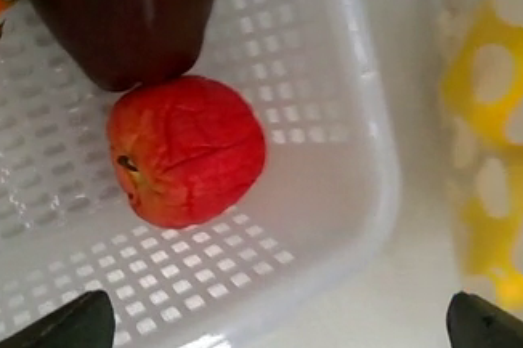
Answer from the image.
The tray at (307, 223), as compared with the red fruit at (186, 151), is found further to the right in the image.
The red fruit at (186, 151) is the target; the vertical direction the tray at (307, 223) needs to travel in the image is up.
